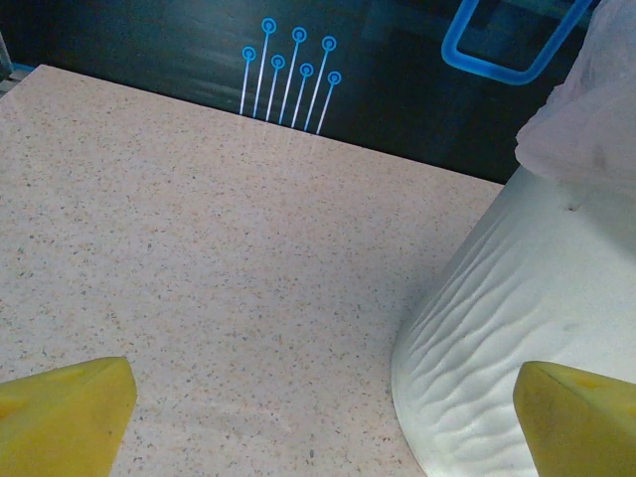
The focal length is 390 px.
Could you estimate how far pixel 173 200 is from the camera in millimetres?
409

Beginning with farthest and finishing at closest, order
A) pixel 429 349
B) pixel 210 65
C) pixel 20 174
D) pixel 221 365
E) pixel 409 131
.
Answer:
pixel 409 131 > pixel 210 65 > pixel 20 174 > pixel 221 365 > pixel 429 349

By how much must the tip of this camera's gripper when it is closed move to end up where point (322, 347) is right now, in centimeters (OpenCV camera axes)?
(0.3, 6.4, 25.5)

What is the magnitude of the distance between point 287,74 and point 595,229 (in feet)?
1.386

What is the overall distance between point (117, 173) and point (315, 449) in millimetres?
336

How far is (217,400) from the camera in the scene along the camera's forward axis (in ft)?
0.975

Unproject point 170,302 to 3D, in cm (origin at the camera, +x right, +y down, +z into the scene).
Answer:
(-12.9, 5.7, 33.8)

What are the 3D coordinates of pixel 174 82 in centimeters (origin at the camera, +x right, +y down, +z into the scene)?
(-19.0, -20.6, 51.0)

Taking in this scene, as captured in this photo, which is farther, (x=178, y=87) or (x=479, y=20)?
(x=178, y=87)

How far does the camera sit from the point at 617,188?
0.144m

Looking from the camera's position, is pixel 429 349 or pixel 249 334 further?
pixel 249 334

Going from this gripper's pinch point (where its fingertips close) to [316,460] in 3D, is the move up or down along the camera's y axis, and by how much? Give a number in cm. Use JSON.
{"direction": "down", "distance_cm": 13.3}

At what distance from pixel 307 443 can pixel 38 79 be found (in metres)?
0.520

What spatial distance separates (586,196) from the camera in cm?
15.9

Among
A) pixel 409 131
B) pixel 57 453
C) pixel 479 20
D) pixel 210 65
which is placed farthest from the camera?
pixel 409 131

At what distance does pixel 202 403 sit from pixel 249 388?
38 millimetres

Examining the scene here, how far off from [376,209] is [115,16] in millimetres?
386

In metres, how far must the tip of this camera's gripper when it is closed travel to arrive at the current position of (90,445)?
0.051

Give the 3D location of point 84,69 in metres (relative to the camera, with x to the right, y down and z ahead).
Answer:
(-0.307, -0.222, 0.504)

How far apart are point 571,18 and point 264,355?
0.486 metres

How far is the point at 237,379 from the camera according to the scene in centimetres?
31.1

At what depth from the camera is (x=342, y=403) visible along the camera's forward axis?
1.051 ft

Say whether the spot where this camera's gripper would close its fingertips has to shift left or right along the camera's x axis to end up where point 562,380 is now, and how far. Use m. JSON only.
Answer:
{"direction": "right", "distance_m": 0.048}

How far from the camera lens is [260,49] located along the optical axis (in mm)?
471

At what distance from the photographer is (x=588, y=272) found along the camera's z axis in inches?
6.28

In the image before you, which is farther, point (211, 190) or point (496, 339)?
point (211, 190)

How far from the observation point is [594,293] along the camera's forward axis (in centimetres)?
15.8
